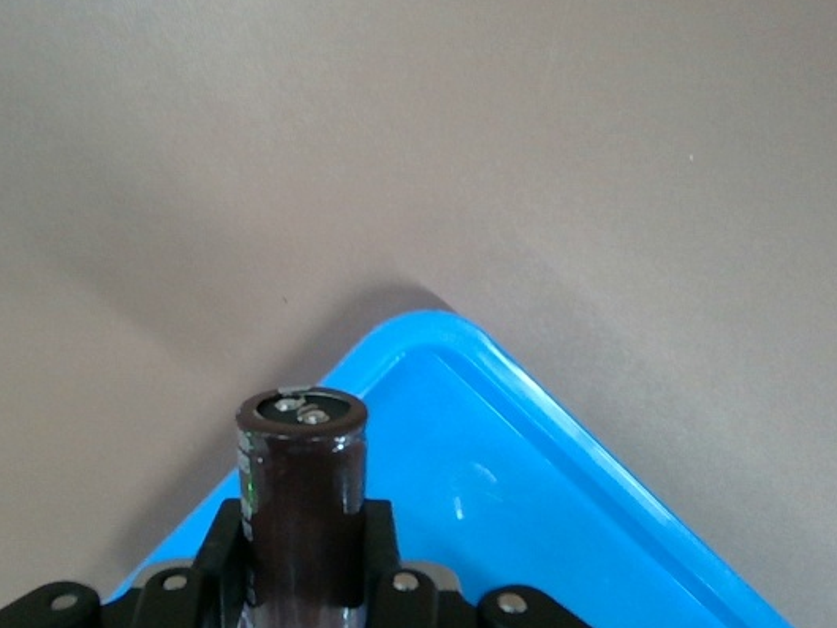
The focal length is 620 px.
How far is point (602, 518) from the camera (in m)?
0.31
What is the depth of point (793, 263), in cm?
28.2
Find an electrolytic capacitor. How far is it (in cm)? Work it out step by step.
Pixel: (302, 508)
Edges: (242, 532), (364, 532)
Size in pixels = 364 - 242 = 122 px
Real size ≈ 2.8 cm
Depth = focal length * real size / size in pixels = 620 * 2.8 / 122 = 14.2 cm
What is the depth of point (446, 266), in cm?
28.6
